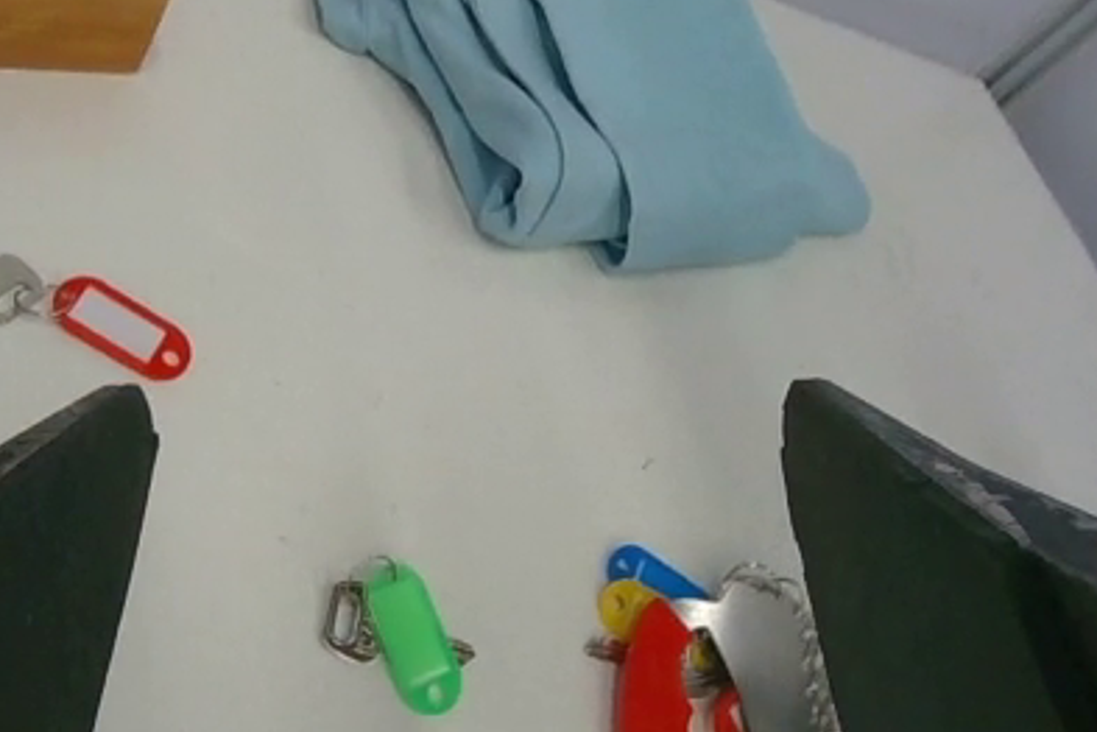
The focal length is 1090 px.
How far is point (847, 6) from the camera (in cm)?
84.1
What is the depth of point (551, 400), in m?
0.44
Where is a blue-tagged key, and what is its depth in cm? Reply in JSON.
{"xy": [635, 562], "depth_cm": 40.5}
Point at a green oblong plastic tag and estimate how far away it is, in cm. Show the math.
Position in the image: (403, 618)
Edges: (383, 566), (441, 711)
Span in the image = sqrt((441 - 383)^2 + (711 - 566)^2) = 156 px
Real span: about 4.7 cm
Depth = focal length * real span / span in the image = 1090 * 4.7 / 156 = 32.8 cm
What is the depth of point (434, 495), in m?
0.38
